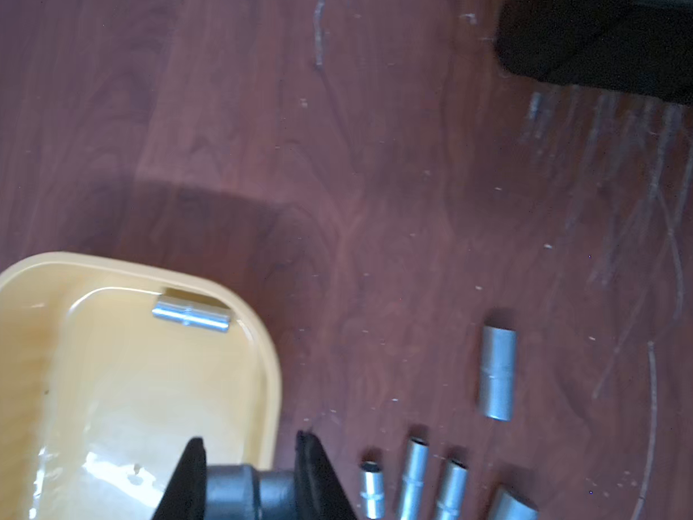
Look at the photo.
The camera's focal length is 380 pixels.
the spot at pixel (100, 502) depth value (mm): 220
depth reading for the spot at pixel (300, 349) (mm): 245
measured depth of the spot at pixel (579, 194) (mm): 271
distance camera to the spot at pixel (632, 26) (mm): 196
sensor-to-spot at pixel (373, 367) distance (mm): 251
the spot at pixel (563, 454) distance from lens (mm): 264
the spot at pixel (506, 216) camera distance (mm): 266
